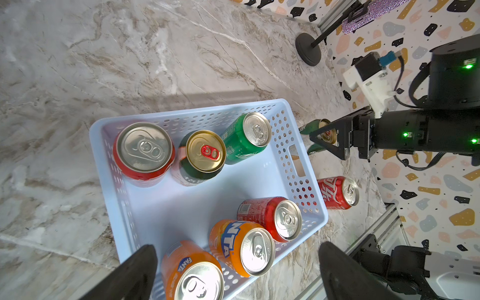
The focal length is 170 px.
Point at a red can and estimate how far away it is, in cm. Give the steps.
Position in the image: (339, 189)
Edge pixels: (322, 195), (358, 190)
Size in pixels = √((358 - 322)² + (195 - 190)²) = 36 px
Physical size ≈ 7.7 cm
Distance from the camera = focal length × physical size / size in pixels = 170 × 7.7 / 36 = 36.4 cm
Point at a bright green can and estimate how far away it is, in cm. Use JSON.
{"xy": [247, 135], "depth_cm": 25.2}
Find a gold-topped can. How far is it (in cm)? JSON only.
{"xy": [199, 163], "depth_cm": 20.9}
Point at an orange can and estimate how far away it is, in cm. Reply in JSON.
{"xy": [240, 242], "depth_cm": 21.3}
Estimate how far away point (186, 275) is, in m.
0.178
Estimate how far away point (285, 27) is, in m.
0.562
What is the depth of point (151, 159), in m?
0.185
